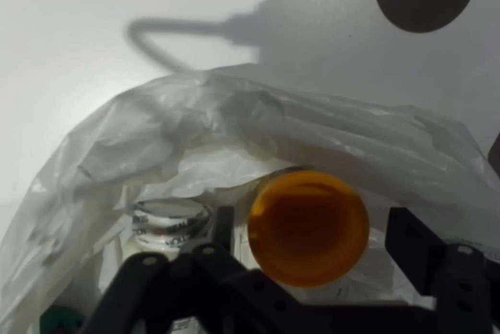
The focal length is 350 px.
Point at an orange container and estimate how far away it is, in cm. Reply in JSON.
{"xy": [308, 230], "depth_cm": 14.8}
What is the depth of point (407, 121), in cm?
15.2
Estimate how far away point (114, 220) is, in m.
0.166
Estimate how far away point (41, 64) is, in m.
0.179
